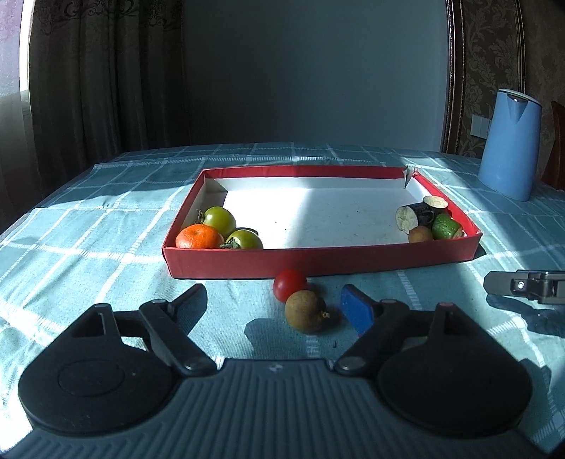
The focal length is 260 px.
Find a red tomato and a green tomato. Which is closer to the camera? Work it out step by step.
Red tomato: at (291, 281), depth ≈ 18.8 cm
Green tomato: at (242, 238), depth ≈ 21.4 cm
Compare the depths: 18.8 < 21.4
Answer: red tomato
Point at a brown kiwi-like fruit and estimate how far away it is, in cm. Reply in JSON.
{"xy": [304, 308], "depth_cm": 16.2}
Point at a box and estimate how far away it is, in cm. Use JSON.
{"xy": [320, 220], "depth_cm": 30.3}
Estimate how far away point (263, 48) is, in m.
1.01
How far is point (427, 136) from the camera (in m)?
0.99
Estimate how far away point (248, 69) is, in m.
1.08
